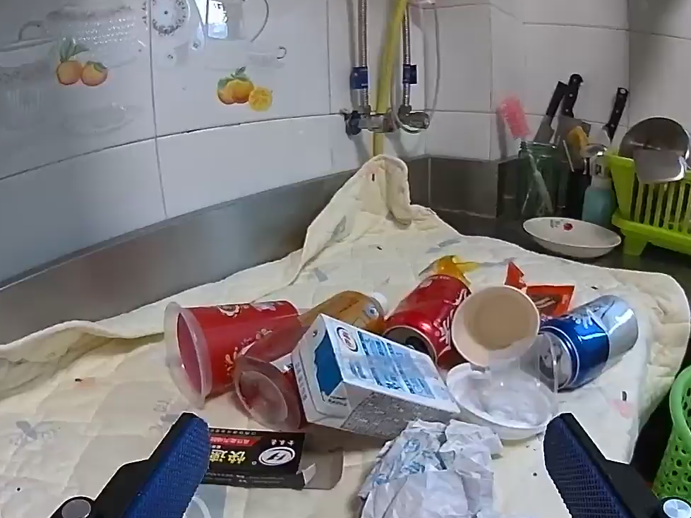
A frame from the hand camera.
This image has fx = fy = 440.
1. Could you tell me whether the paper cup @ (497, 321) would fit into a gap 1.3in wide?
no
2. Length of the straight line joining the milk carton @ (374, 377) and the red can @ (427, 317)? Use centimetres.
11.2cm
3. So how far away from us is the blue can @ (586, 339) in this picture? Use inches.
13.4in
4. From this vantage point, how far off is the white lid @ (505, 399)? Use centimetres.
34.7cm
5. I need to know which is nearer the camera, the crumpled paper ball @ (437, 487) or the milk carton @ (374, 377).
the crumpled paper ball
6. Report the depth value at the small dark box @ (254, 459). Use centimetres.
27.1cm
